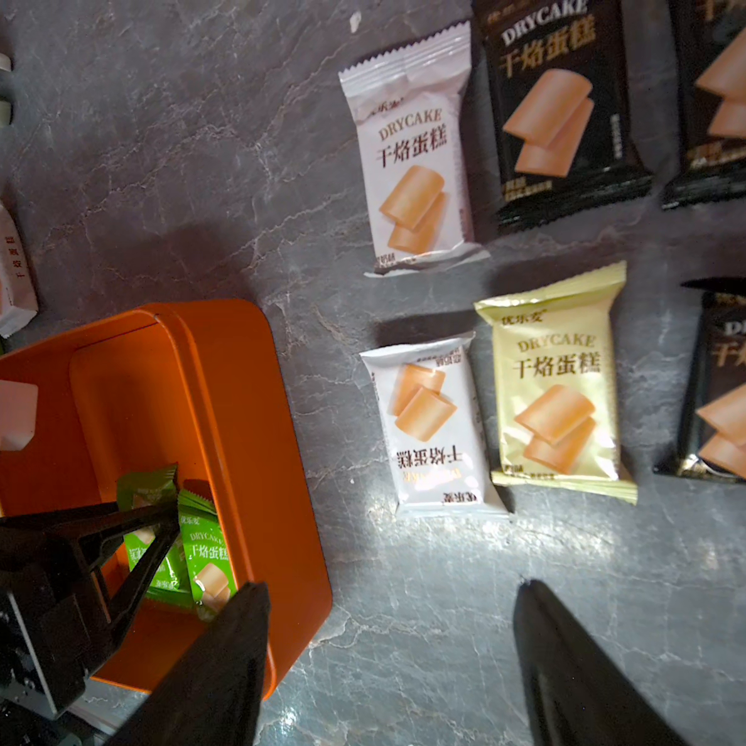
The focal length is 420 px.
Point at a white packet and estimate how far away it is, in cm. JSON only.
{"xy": [421, 375], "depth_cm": 18.7}
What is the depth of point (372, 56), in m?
0.19
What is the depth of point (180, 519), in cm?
26.3
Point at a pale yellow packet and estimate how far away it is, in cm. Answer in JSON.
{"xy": [554, 356], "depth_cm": 16.4}
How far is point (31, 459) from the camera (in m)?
0.28
